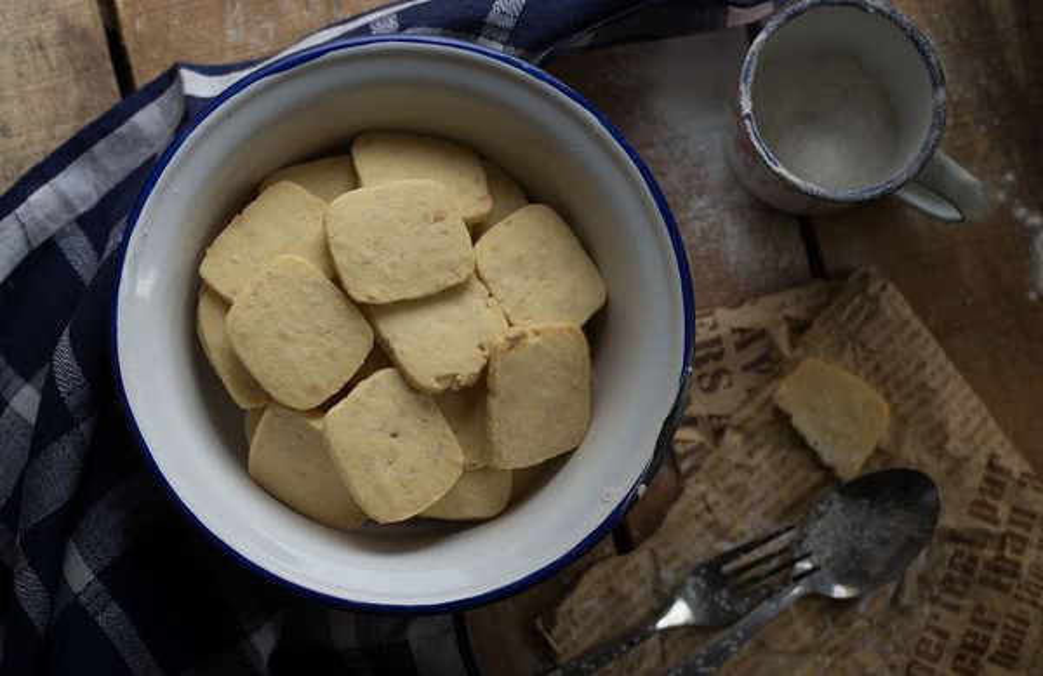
How far is the white enamel bowl at x=546, y=169 from the spoon bowl at x=875, y=527? (in mm) 216 mm
I'd like the distance from the camera to the spoon bowl at x=875, y=527. (in mm) 782 mm
how far away is the white enamel bowl at x=546, y=169 from the camera in this shot
(in mm) 704 mm
From this vantage point, how far off is point x=838, y=565? (in mm) 782 mm
